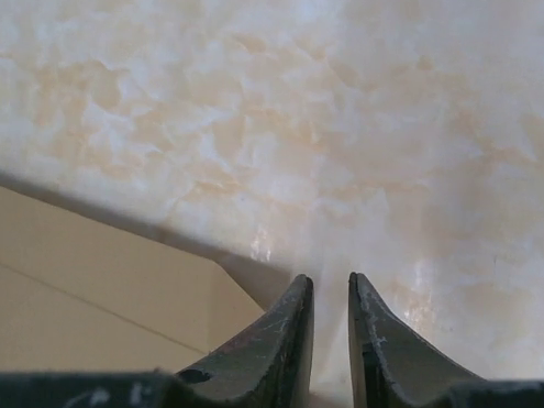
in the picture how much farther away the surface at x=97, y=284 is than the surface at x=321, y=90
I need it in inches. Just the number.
3.1
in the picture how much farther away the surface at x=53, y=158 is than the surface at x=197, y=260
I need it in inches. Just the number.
2.7
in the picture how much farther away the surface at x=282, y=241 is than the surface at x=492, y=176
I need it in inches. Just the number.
2.1
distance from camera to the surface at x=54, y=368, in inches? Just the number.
13.7
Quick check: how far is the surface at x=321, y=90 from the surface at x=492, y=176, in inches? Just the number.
3.8
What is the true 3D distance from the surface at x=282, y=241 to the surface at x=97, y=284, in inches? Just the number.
5.4
